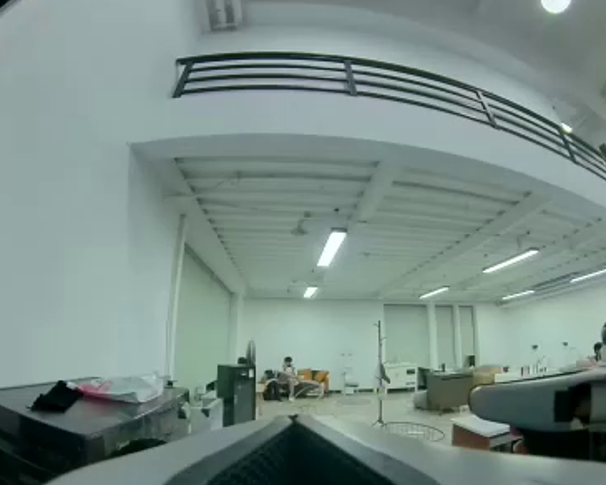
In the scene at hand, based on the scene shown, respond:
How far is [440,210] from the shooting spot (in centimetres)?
290.8

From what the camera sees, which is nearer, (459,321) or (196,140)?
(196,140)

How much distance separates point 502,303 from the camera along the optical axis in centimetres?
571.5

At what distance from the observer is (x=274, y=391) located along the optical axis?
5066 mm

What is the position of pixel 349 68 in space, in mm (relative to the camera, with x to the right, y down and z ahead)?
(443, -1640, 2218)

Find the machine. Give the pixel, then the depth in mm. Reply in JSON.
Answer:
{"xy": [70, 434], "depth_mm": 276}

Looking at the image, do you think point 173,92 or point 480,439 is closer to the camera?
point 480,439

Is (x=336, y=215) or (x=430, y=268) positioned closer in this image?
(x=336, y=215)

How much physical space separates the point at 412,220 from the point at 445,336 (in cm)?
420.8

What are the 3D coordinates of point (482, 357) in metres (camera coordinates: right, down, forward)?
(4.585, 2.669, 5.164)

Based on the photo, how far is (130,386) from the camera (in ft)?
1.801

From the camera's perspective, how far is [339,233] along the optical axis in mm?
2813

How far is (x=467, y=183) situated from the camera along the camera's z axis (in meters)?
2.414

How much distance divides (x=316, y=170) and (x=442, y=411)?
465.8 cm

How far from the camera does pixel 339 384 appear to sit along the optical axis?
17.621ft

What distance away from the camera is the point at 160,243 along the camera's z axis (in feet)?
6.888

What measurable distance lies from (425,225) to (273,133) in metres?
2.498

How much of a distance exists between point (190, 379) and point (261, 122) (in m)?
3.166
